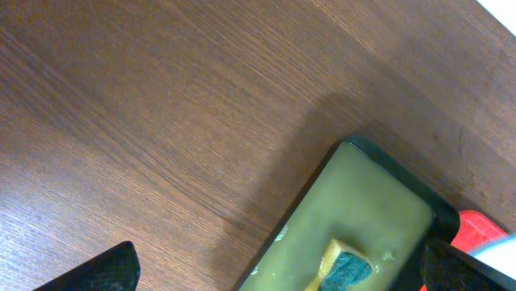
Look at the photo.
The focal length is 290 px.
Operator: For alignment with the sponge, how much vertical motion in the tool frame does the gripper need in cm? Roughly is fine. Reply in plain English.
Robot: Roughly 19 cm down.
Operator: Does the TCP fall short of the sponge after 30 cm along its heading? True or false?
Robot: false
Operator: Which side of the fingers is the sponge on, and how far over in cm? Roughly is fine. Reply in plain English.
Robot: 7 cm to the right to line up with the sponge.
